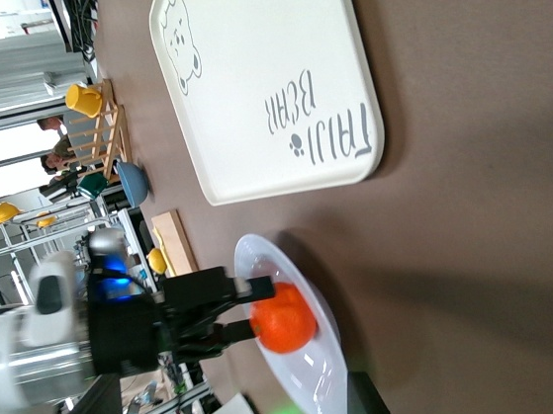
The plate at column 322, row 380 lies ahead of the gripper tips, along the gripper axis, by 23 centimeters.
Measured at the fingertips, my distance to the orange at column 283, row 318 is 21 centimeters.
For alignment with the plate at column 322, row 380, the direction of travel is right.
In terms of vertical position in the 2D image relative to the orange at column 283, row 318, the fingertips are further down.
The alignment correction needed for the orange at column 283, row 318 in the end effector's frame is 3 centimeters to the right and 4 centimeters down.
